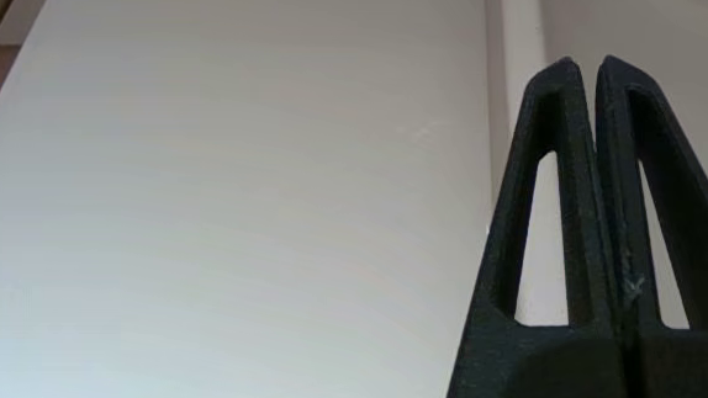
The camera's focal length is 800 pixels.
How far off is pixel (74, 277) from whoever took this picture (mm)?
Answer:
about 318 millimeters
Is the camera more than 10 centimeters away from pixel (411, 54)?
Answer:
yes
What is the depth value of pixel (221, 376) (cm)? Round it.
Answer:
about 29 centimeters
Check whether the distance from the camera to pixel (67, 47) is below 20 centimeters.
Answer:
no
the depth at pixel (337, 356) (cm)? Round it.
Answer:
about 28 centimeters
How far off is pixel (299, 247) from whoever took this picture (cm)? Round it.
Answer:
about 31 centimeters
